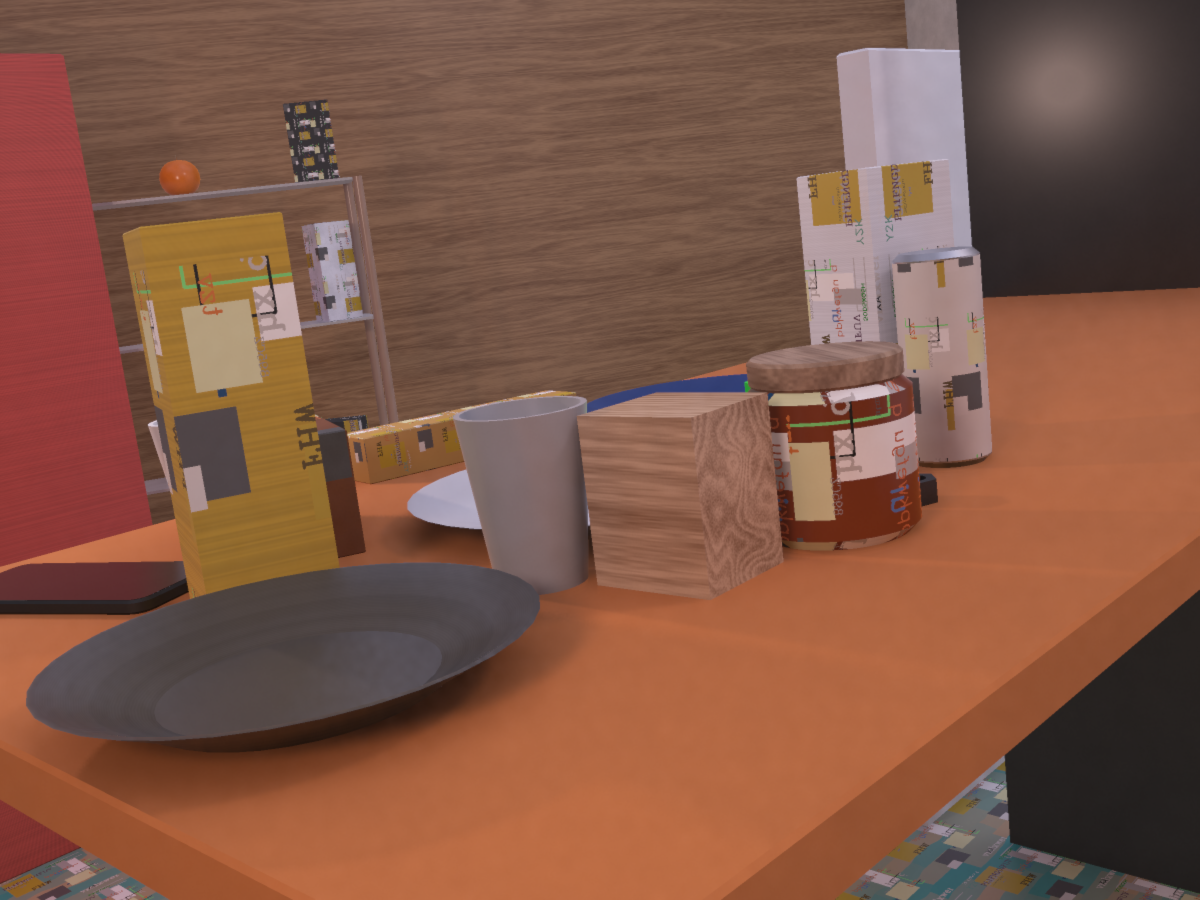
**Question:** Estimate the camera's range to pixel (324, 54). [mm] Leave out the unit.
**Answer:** 3613

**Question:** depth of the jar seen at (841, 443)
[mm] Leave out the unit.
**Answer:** 616

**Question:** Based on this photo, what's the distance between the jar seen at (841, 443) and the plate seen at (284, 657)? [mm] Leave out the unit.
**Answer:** 283

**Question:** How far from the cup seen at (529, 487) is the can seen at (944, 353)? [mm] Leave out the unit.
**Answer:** 304

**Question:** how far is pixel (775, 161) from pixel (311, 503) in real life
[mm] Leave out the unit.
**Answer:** 3688

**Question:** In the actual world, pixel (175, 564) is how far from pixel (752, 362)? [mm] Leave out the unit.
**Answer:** 361

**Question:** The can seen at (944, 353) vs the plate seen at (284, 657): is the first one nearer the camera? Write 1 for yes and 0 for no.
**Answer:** 0

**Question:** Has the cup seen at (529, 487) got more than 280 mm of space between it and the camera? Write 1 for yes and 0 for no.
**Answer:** 1

